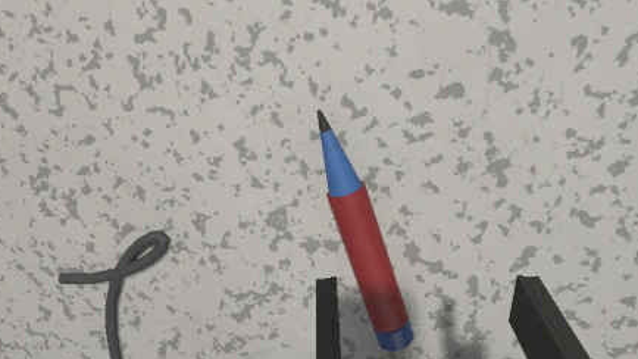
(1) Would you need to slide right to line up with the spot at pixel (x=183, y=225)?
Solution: No.
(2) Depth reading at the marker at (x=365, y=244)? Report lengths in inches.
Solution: Depth: 8.0 in.
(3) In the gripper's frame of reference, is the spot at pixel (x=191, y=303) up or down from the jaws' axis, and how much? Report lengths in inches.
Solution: Target offset 3.8 in down.
